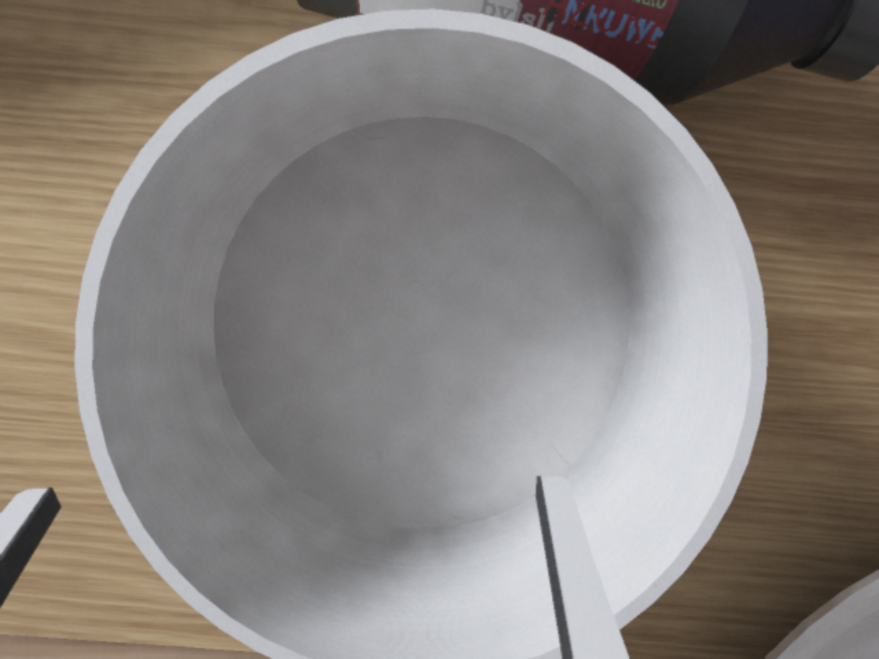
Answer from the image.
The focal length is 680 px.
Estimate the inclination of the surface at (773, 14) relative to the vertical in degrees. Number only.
45
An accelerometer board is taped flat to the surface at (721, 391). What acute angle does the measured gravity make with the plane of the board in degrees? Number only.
1
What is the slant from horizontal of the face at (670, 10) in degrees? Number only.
41
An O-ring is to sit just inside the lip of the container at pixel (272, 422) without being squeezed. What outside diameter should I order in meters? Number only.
0.131
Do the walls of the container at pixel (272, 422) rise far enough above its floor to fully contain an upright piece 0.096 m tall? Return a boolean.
false
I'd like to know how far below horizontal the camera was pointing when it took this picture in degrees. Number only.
82
